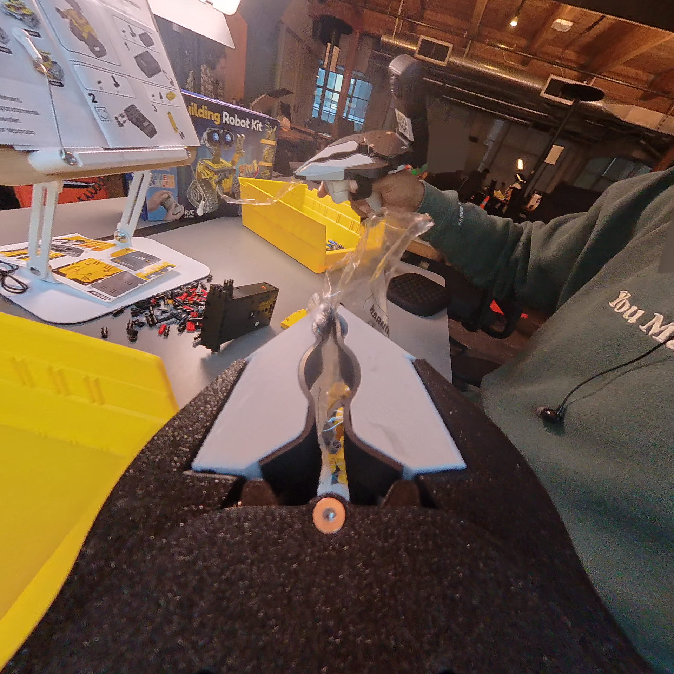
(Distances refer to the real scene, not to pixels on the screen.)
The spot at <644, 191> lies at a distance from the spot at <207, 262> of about 608 mm.
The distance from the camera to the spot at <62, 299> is 331 mm.
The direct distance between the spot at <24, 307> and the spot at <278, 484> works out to 409 mm.
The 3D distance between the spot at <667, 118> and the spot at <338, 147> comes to 7417 mm.
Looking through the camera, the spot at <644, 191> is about 323 mm away.
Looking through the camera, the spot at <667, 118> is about 4508 mm away.
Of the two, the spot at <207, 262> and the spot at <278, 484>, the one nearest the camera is the spot at <278, 484>.
